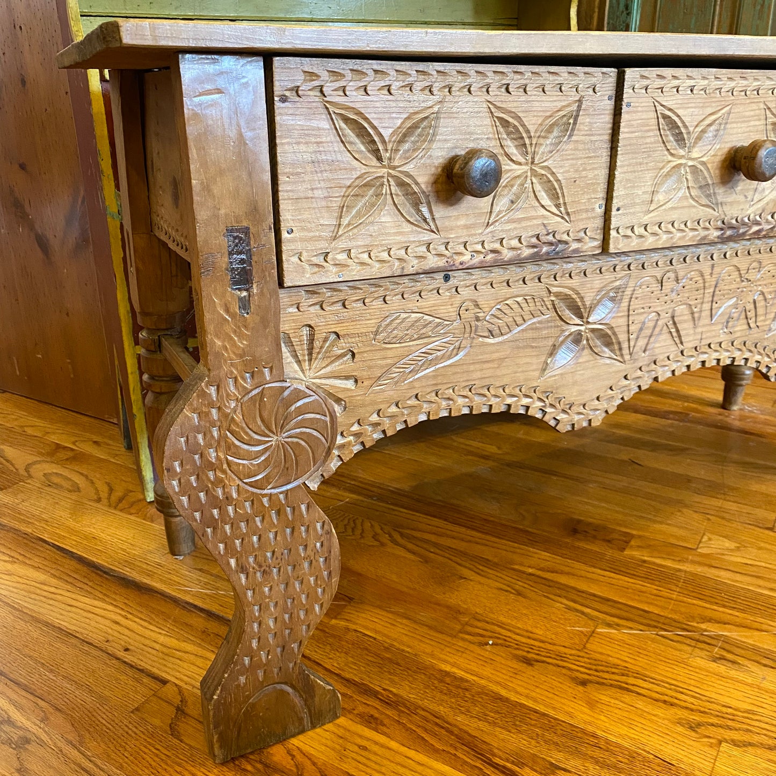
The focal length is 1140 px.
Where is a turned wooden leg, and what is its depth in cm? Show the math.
Pixel: (150, 285)
Edge pixels: (127, 72), (181, 553)
Size in the image = sqrt((181 - 127)^2 + (553 - 72)^2) = 484 px
Actual size ≈ 69.0 cm
Distance from the camera = focal length * actual size / size in the image = 1140 * 69.0 / 484 = 162.5 cm
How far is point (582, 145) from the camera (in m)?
1.36
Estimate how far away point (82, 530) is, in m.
1.83
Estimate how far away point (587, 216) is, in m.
1.40
